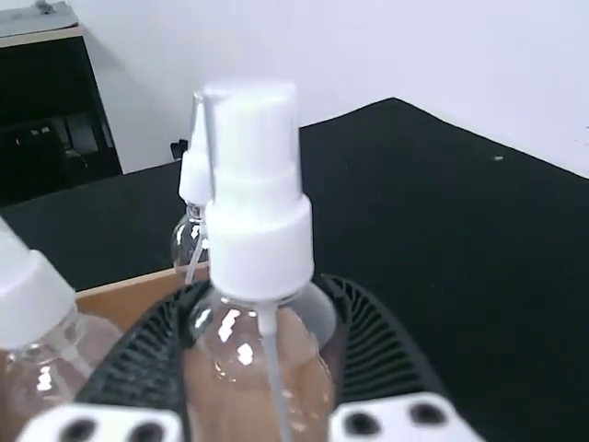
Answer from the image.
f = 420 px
1. I'm trying to tell which is farther from the camera, the spot at <96, 108> or the spot at <164, 419>.
spot at <96, 108>
2. I'm trying to tell which is farther from the camera, the spot at <468, 97> or the spot at <287, 353>.
spot at <468, 97>
3. I'm trying to tell which is farther from the camera, the spot at <99, 104> or the spot at <342, 386>.
spot at <99, 104>
4. Give an estimate of the distance between the spot at <287, 353> and the spot at <398, 226>. Answer in cm. A rough figure will do. Digits only.
25
